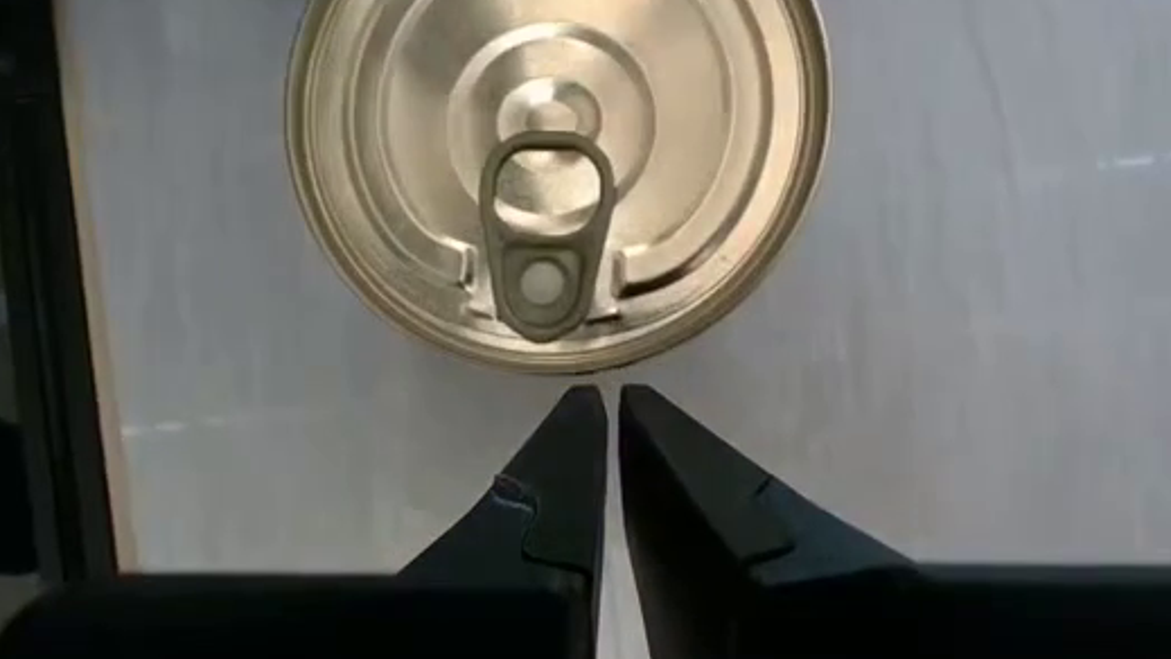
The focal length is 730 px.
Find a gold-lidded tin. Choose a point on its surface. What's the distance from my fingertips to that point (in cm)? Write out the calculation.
Where the fingertips would meet: pixel (632, 427), depth ≈ 10.9 cm
Gold-lidded tin: pixel (560, 75), depth ≈ 10.5 cm
Ahead = object depth - fingertip depth = 10.5 - 10.9 = -0.4 cm
Right of the fingertips ≈ -1.1 cm
Down from the fingertips ≈ -5.1 cm
Straight-line distance = √(ahead² + right² + down²) = √((-0.4)² + (-1.1)² + (-5.1)²) = 5.2 cm
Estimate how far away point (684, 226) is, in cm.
10.6
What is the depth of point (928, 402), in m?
0.15
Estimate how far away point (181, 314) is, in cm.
17.2
